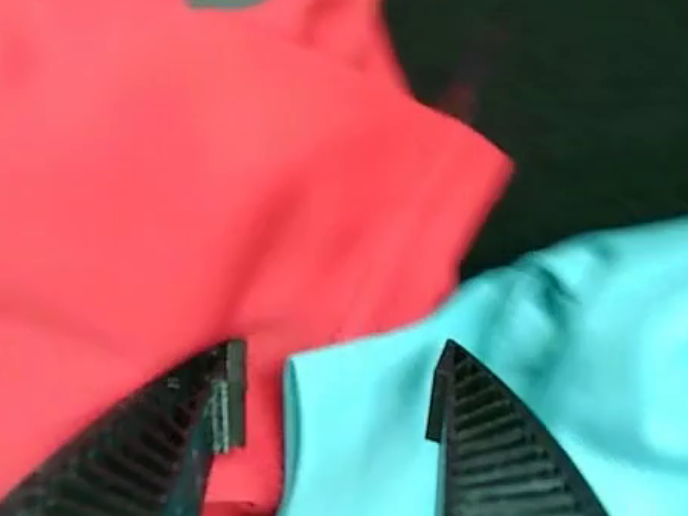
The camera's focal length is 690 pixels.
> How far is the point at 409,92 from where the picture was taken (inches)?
5.4
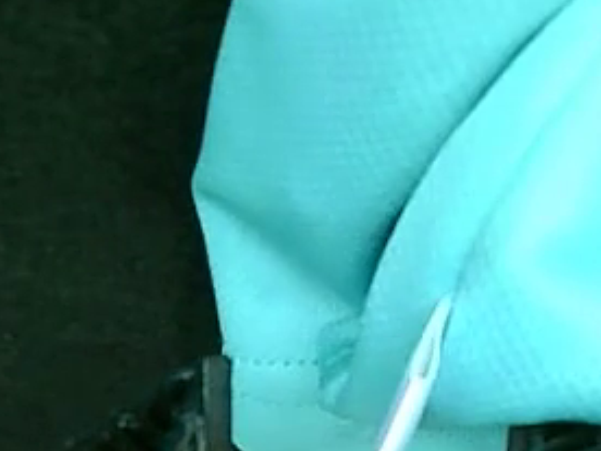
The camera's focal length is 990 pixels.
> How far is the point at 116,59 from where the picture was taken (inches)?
5.7
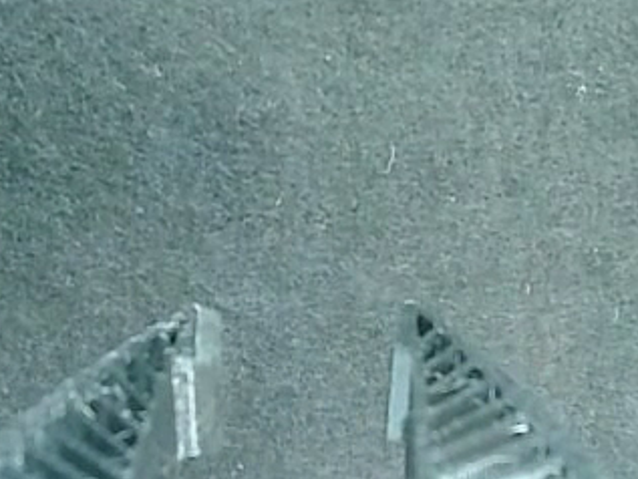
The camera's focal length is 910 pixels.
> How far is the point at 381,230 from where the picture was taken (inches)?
6.6
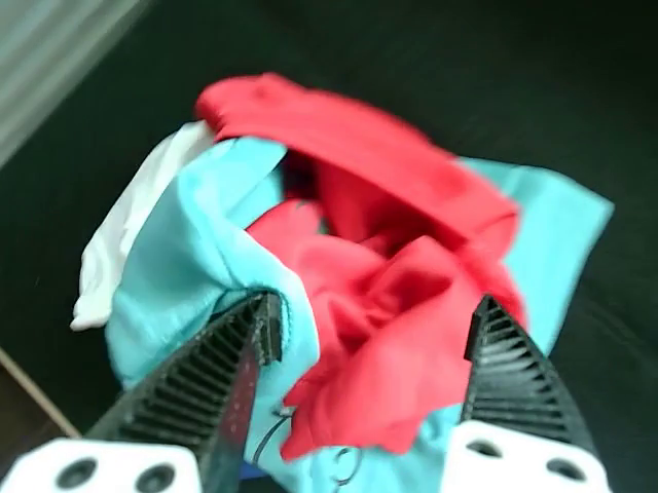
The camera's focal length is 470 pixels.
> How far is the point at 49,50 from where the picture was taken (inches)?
14.5
